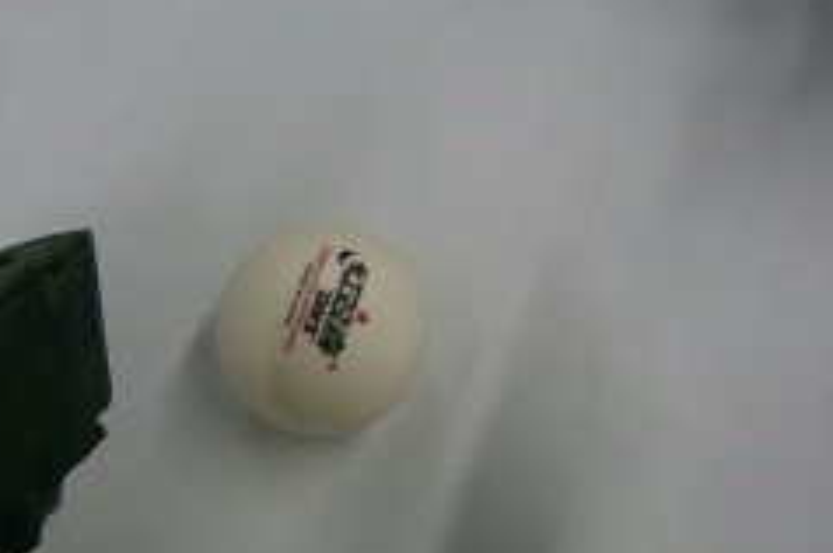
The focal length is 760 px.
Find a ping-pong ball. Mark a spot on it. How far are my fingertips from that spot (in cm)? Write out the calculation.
Where the fingertips would meet: at (467, 285), depth ≈ 11.4 cm
Ping-pong ball: at (323, 309), depth ≈ 12.8 cm
Forward = object depth - fingertip depth = 12.8 - 11.4 = 1.4 cm
Right of the fingertips ≈ -2.3 cm
Down from the fingertips ≈ 0.5 cm
Distance = sqrt(forward^2 + right^2 + down^2) = sqrt(1.4^2 + (-2.3)^2 + 0.5^2) = 2.7 cm
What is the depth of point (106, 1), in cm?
20.6
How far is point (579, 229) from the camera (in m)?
0.184
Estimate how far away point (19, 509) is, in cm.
7.3
